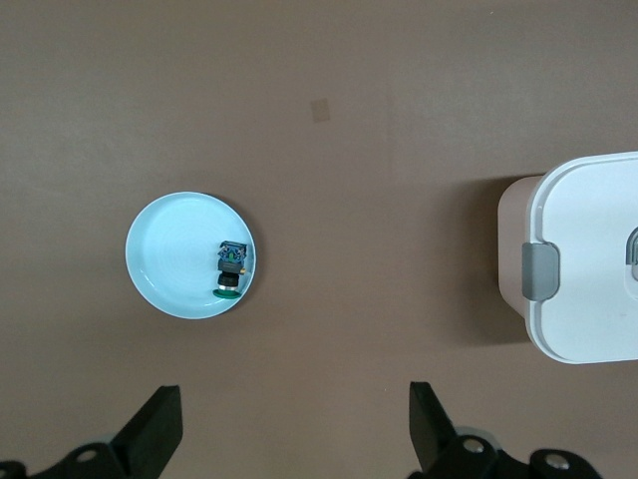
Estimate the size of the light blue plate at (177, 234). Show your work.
Real size ≈ 18.5 cm
Edge pixels: (126, 255), (255, 255)
Size in pixels = 255 − 126 = 129 px
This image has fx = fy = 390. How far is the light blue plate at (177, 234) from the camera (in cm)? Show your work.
Depth = focal length × real size ÷ size in pixels = 390 × 18.5 ÷ 129 = 55.9 cm
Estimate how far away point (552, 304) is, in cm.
43.4
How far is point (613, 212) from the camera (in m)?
0.415
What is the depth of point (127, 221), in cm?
55.9
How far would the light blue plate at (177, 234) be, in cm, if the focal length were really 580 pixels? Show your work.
Depth = focal length × real size ÷ size in pixels = 580 × 18.5 ÷ 129 = 83.2 cm
